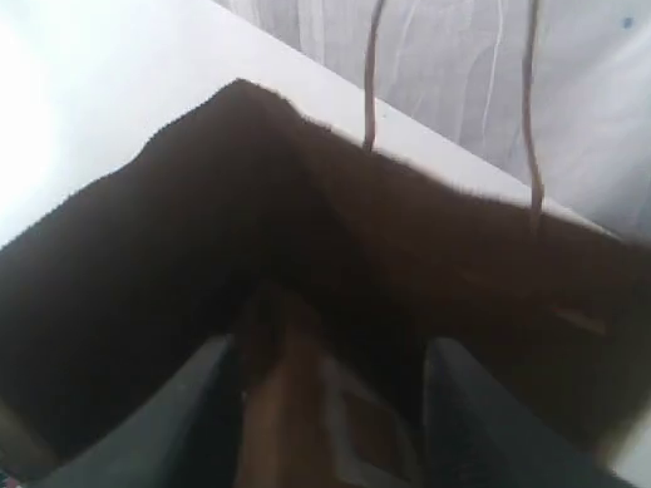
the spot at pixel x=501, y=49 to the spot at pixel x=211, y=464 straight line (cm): 67.6
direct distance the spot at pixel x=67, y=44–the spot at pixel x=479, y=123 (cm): 53.7
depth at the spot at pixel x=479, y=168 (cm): 61.1
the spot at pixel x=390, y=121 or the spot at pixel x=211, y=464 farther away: spot at pixel x=390, y=121
